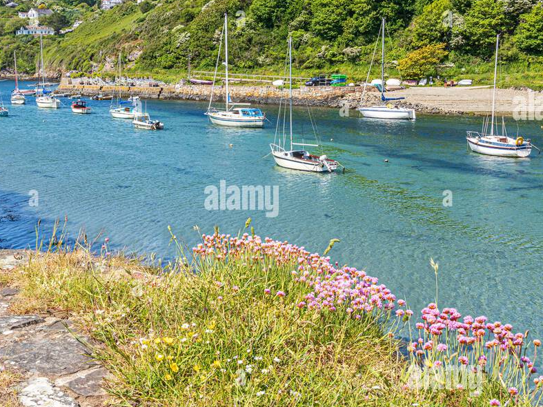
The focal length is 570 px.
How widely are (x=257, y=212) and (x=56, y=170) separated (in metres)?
16.1

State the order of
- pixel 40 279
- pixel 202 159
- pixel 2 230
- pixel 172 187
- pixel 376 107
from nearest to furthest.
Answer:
pixel 40 279, pixel 2 230, pixel 172 187, pixel 202 159, pixel 376 107

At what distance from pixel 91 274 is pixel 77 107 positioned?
232ft

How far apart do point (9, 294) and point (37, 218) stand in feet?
61.5

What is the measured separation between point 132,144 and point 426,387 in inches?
1762

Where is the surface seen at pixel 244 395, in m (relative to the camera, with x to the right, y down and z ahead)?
(-0.21, 1.46, 4.28)

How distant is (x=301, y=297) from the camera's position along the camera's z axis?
21.2 ft

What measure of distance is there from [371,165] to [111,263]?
3178cm

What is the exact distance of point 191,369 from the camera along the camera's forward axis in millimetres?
4706

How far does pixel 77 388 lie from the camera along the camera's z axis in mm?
4406

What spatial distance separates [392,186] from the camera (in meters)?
32.0

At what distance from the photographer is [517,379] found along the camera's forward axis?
900 cm

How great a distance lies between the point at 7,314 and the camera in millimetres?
5687

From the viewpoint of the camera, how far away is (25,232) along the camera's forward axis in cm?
2159

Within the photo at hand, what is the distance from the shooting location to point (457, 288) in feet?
52.9

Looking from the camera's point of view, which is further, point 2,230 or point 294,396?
point 2,230

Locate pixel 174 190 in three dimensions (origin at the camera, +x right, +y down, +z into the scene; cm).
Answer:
(-510, -66, 2998)

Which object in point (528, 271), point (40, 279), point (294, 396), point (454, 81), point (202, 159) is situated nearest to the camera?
point (294, 396)

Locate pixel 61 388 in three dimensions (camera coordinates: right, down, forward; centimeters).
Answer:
(-165, 145, 437)

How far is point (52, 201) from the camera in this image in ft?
88.5

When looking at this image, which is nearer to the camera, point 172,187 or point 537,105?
point 172,187

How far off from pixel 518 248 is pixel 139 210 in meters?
15.3

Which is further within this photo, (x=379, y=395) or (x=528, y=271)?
(x=528, y=271)
